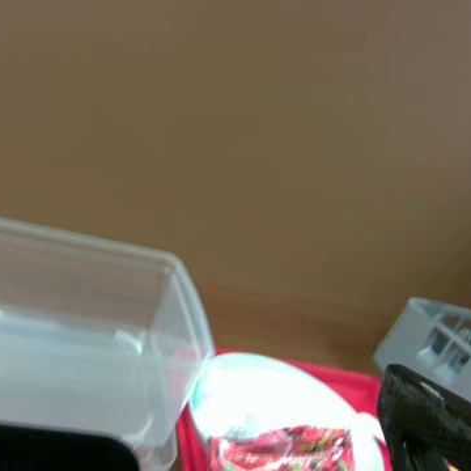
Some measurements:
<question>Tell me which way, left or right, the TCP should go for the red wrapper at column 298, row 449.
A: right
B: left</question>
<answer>A: right</answer>
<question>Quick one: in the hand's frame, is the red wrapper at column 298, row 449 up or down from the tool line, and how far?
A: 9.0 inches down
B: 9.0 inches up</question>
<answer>A: 9.0 inches down</answer>
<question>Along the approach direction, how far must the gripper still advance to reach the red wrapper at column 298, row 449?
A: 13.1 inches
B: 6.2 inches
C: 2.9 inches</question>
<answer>B: 6.2 inches</answer>
